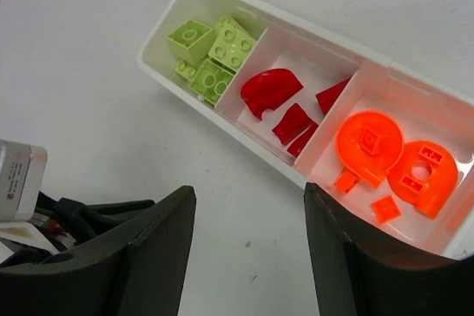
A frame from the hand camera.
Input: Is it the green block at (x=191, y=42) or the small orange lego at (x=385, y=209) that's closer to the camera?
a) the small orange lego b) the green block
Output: a
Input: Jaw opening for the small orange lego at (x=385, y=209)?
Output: 1.6 cm
